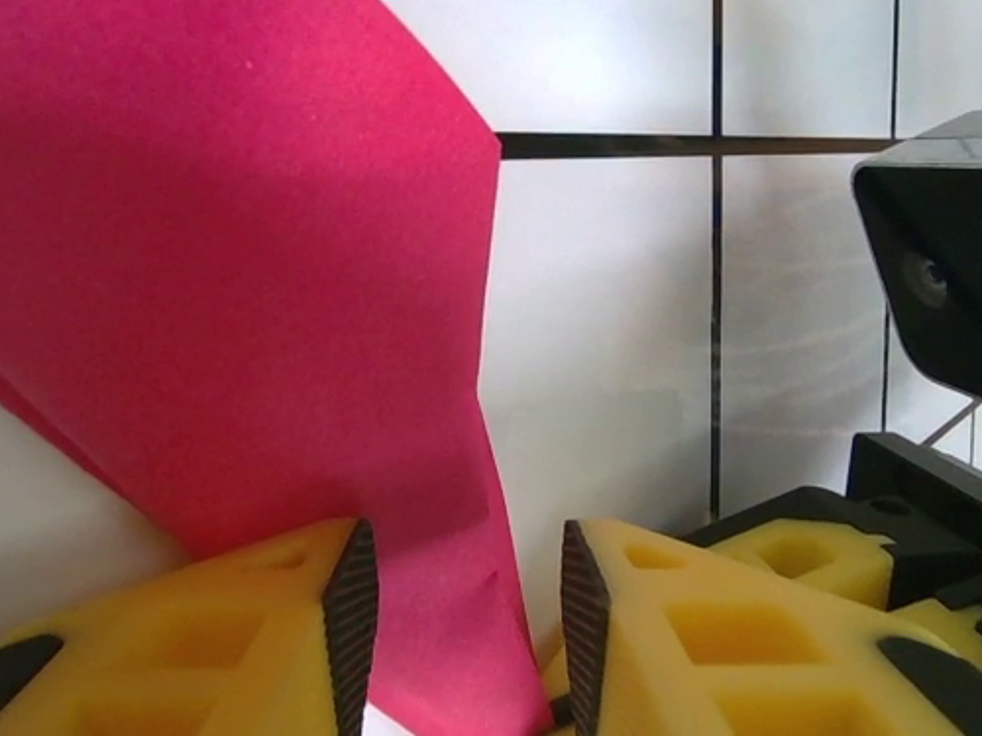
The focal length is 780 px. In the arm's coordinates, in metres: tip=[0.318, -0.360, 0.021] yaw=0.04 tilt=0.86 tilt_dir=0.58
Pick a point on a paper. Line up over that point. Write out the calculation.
Paper: pixel (165, 187)
Spot straight below the gripper: (418, 531)
Gap right in the picture ≈ -0.032 m
Gap up in the picture ≈ 0.043 m
Picture right, in the arm's axes = (cos(yaw), sin(yaw)) = (cos(0.04), sin(0.04)) = (0.999, 0.040)
Picture up, in the arm's axes = (-sin(yaw), cos(yaw)) = (-0.040, 0.999)
Move = gap right * picture right + gap up * picture up = -0.032 * (0.999, 0.040) + 0.043 * (-0.040, 0.999) = (-0.034, 0.042) m
New position = tip + move = (0.318, -0.360) + (-0.034, 0.042) = (0.284, -0.318) m
Distance to move = sqrt((-0.034)^2 + 0.042^2) = 0.054 m
Lined up before moving (within 0.02 m)? 0.054 >= 0.02, so no
